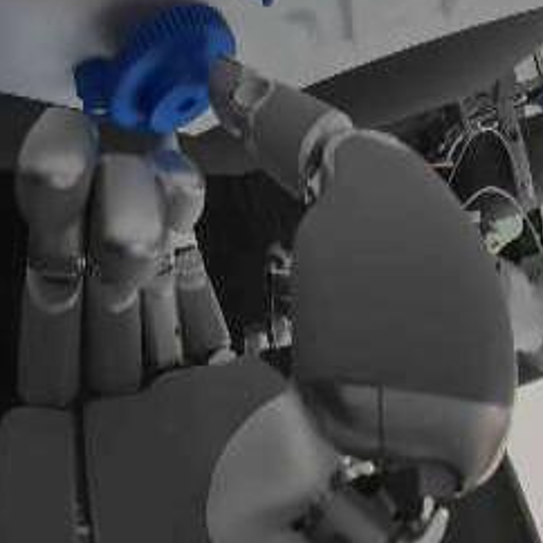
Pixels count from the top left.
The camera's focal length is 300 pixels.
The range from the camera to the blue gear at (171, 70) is 4.0 inches.
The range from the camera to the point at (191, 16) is 3.7 inches.
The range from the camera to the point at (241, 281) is 49.4 inches.
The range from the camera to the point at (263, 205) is 62.9 inches.
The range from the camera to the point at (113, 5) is 3.2 inches.
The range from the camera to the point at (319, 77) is 8.8 inches.
